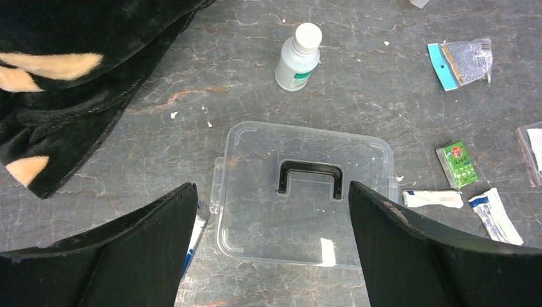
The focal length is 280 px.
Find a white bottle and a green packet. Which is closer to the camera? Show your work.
White bottle: pixel (300, 52), depth ~ 30.1 cm
Green packet: pixel (454, 158), depth ~ 37.4 cm
Comparison: 30.1 < 37.4
Answer: white bottle
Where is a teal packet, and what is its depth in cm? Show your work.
Position in the image: (461, 59)
Endpoints: (433, 67), (492, 61)
Apparent size = sqrt((492 - 433)**2 + (67 - 61)**2) = 59 px
Real size ~ 8.7 cm
Distance from the camera = focal length * real size / apparent size = 280 * 8.7 / 59 = 41.3 cm
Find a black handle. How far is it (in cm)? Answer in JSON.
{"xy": [290, 165], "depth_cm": 33.8}
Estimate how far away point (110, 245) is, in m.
0.071
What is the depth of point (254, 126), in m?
0.345
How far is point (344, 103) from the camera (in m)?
0.387
